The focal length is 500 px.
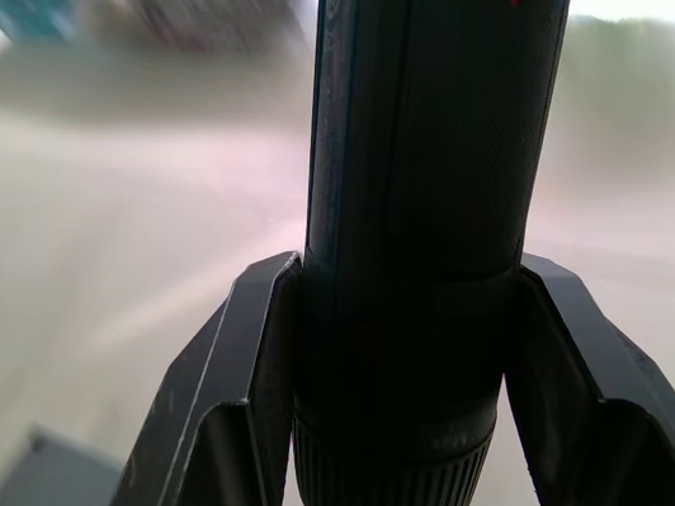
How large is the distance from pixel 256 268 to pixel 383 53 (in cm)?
3.9

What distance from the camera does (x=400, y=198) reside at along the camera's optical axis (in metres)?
0.066

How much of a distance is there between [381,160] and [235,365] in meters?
0.032

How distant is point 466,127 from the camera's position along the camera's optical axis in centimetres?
6.3

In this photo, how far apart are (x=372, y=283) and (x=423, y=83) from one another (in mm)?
28

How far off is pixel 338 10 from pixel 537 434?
0.220 ft

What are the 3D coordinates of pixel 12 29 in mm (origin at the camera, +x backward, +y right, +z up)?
(-542, -357, 245)

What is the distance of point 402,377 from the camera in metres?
0.075

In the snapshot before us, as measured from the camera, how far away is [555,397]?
0.221 feet

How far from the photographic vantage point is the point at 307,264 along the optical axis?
0.081 meters

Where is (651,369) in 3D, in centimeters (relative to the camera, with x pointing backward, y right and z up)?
(-6.2, 4.0, -1.5)

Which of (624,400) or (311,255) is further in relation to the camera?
(311,255)

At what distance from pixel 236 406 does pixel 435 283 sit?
0.031 metres

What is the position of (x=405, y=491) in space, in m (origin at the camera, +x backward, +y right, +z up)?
(-0.083, 0.011, -0.040)

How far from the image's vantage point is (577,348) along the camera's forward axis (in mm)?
63

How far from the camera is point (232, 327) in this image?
0.068 metres

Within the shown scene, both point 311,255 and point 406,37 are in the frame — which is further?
point 311,255

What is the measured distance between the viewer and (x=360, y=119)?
0.065m

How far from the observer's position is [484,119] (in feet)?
0.205

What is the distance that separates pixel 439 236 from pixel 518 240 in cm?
1.4
